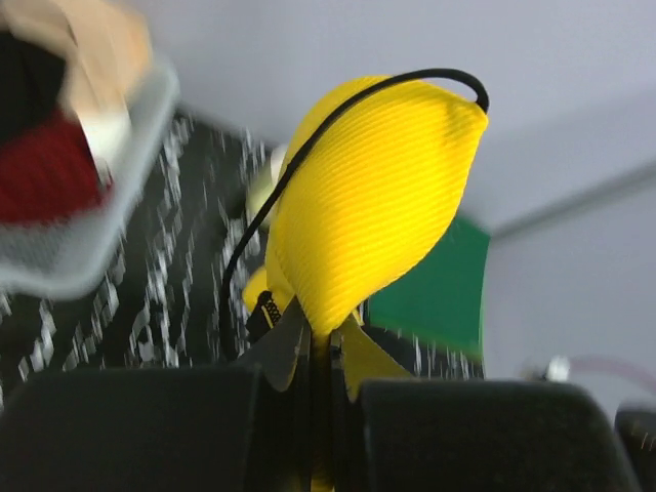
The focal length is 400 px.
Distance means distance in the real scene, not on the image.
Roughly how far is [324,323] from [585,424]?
0.251 feet

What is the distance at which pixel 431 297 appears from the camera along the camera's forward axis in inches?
31.49

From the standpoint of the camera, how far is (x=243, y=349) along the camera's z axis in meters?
0.567

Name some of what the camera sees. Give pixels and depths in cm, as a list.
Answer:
- bra (374, 195): 11.3 cm

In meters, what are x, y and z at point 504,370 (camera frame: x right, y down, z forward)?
(0.402, 0.277, 0.910)

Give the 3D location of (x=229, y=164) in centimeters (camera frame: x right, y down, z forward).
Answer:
(-16.5, -14.0, 65.5)

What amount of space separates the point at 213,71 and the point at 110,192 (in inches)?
10.34

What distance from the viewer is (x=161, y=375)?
3.4cm

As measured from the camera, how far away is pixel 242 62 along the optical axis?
0.579 m

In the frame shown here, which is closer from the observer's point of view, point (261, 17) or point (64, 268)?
point (64, 268)

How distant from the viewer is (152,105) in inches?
19.89

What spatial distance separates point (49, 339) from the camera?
1.444 ft

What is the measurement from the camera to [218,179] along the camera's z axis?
634 millimetres

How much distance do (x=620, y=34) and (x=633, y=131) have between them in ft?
0.762

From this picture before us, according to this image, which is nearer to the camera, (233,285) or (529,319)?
(233,285)

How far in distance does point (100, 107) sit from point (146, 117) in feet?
0.163

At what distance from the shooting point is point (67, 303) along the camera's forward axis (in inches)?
18.16

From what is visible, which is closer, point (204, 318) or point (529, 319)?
point (204, 318)
